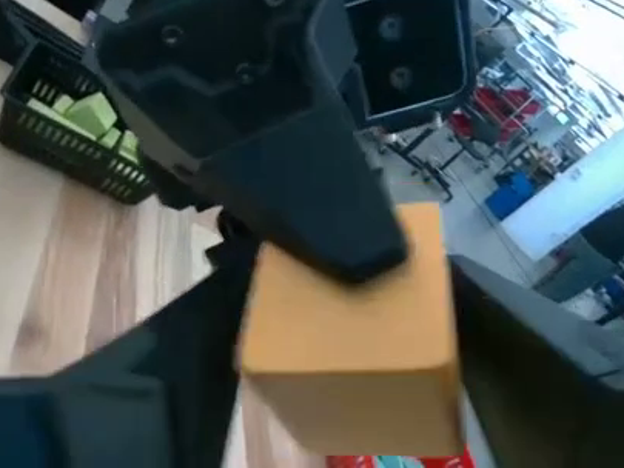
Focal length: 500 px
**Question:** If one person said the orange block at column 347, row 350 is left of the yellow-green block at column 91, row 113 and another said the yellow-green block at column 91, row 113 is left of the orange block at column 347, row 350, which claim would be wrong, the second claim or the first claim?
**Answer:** the first claim

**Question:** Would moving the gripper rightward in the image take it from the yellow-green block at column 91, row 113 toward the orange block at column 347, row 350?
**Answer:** yes

